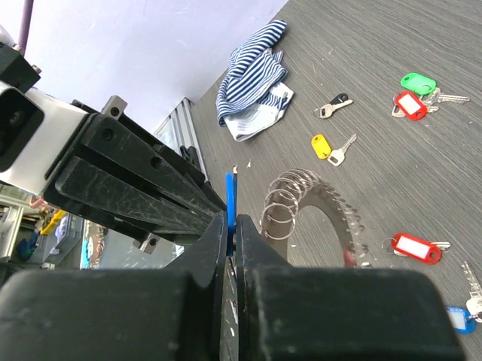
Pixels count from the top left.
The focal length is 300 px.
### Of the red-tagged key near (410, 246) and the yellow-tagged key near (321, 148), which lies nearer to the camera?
red-tagged key

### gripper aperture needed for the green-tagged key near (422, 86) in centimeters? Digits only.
2.4

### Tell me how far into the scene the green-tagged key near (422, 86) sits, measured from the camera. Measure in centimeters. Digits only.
37.3

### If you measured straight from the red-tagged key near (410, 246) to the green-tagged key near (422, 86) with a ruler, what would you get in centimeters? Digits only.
20.7

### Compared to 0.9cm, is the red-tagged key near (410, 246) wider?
yes

